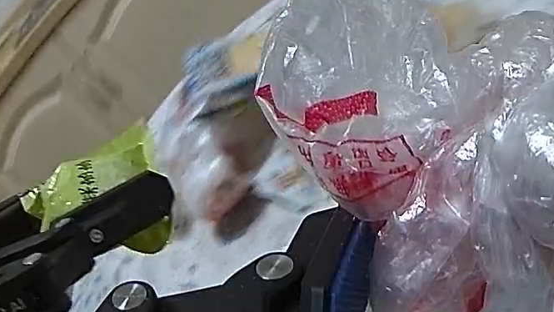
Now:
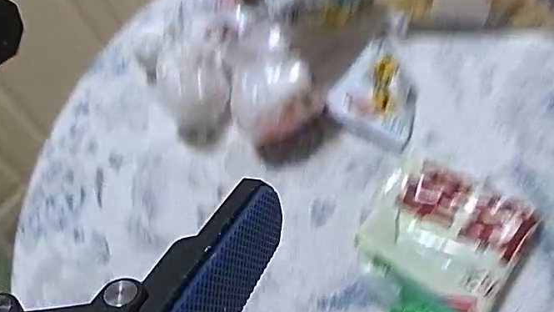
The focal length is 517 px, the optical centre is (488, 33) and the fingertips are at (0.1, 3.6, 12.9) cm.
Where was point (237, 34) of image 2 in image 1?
[190, 140]
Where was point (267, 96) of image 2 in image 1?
[198, 188]
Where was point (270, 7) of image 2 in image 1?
[194, 115]
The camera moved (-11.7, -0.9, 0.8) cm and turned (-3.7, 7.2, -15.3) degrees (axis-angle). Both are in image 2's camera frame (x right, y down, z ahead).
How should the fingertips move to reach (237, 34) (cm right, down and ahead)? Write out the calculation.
In image 1: (190, 140)
Lens distortion: too large to triangulate
Depth ~ 28.0 cm
Right of the camera ~ -14.9 cm
Down from the camera ~ 0.0 cm
Offset = (right, down, depth) - fingertips = (-14.9, 0.0, 28.0) - (0.1, 3.6, 12.9) = (-15.0, -3.6, 15.1) cm
Between the fingers? no
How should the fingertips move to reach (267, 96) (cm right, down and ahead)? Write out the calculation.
In image 1: (198, 188)
Lens distortion: too large to triangulate
Depth ~ 24.5 cm
Right of the camera ~ -11.3 cm
Down from the camera ~ 3.2 cm
Offset = (right, down, depth) - fingertips = (-11.3, 3.2, 24.5) - (0.1, 3.6, 12.9) = (-11.4, -0.4, 11.6) cm
Between the fingers? no
